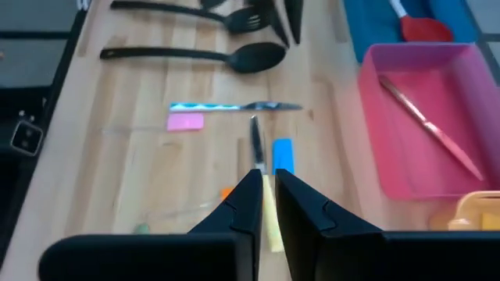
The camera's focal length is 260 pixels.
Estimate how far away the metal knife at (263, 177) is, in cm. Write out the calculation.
True size ~ 21.3 cm
Endpoints: (252, 116), (277, 251)
Apparent size = sqrt((277 - 252)**2 + (251 - 116)**2) = 137 px
Depth = focal length * true size / apparent size = 260 * 21.3 / 137 = 40.4 cm
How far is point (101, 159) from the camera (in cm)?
40.1
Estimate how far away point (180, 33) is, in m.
0.509
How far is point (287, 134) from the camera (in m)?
0.423
